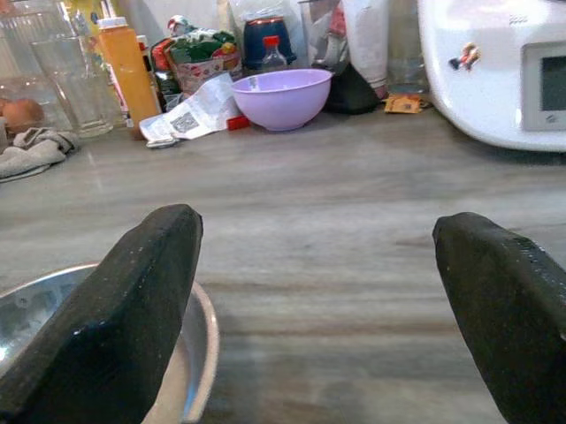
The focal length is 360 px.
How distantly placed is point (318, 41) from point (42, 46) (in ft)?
1.475

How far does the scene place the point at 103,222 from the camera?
328mm

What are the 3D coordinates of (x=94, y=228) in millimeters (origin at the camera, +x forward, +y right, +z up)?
(318, -167, -19)

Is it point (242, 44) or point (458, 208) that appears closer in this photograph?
point (458, 208)

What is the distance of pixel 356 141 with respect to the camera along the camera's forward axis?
0.433 m

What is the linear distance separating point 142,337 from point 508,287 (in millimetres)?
69

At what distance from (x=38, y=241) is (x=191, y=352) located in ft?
0.698

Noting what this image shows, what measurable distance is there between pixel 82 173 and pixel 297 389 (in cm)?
40.7

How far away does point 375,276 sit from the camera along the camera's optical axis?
221 millimetres

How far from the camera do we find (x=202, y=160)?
439 millimetres

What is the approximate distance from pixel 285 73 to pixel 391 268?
41.6 centimetres

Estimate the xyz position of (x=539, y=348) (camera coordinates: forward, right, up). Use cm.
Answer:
(6.1, 4.3, -2.4)

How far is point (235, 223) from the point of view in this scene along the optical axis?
295mm

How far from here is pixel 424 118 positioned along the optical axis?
46.9 centimetres

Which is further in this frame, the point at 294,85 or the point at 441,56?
the point at 294,85

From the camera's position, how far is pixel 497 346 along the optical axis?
0.073 m

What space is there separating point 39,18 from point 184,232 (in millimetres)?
705

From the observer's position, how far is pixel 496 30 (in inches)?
13.28

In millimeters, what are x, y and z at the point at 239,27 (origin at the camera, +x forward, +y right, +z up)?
(582, -71, 290)

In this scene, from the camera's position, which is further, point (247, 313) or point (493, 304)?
point (247, 313)

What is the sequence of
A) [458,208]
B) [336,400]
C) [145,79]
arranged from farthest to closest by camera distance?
[145,79] > [458,208] > [336,400]

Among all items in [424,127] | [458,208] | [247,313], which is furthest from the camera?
[424,127]

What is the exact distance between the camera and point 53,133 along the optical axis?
0.509 meters
